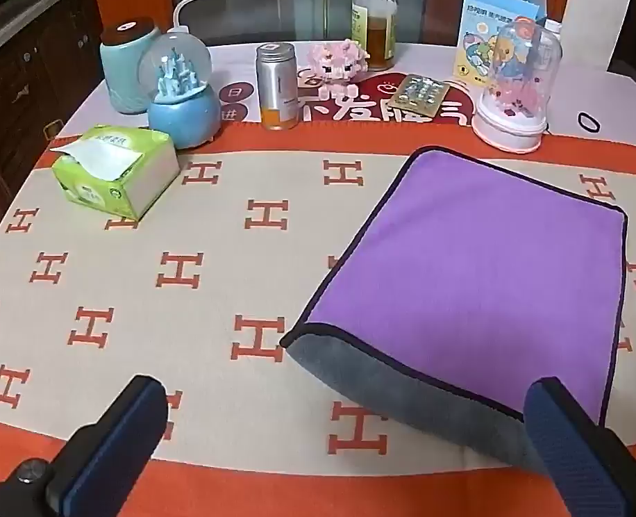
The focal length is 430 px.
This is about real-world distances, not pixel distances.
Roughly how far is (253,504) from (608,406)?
1.052 ft

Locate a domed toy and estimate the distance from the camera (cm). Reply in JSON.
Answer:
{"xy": [514, 87], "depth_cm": 48.2}

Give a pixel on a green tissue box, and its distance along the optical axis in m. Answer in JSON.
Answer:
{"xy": [114, 171], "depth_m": 0.428}

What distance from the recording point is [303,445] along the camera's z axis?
313 mm

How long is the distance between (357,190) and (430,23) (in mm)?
539

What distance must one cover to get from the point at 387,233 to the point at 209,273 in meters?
0.185

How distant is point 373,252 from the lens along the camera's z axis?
42.1cm

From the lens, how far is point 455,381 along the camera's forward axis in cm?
33.6

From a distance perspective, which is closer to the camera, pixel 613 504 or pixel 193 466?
pixel 613 504

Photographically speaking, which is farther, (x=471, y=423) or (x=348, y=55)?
(x=348, y=55)

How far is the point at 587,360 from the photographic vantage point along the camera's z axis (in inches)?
13.28

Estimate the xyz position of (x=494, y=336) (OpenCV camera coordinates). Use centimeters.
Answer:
(15.9, 7.1, 36.1)

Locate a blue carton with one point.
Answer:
[500, 18]

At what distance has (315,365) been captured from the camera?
335 mm

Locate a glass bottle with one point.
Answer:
[375,11]

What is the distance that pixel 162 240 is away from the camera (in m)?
0.447

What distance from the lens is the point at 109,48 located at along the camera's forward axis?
52.7cm

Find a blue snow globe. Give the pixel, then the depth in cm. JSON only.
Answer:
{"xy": [180, 94], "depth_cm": 50.1}

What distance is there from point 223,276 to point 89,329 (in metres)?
0.150

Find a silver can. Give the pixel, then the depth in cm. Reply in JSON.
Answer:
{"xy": [278, 84], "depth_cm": 51.4}

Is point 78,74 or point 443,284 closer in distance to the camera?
point 443,284

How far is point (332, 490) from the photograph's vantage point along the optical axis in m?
0.290

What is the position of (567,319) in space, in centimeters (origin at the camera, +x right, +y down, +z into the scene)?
(24.4, 6.0, 36.6)
